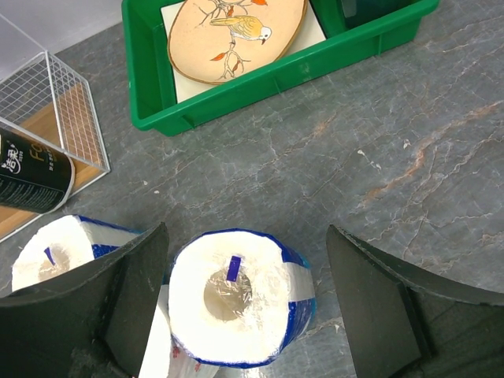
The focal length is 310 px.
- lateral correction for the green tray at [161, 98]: Left 0.128 m.
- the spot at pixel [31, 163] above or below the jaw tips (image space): Above.
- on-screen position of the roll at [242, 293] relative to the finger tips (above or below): Below.
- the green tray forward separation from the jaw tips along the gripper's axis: 0.321 m.
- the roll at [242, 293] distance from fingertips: 0.100 m.
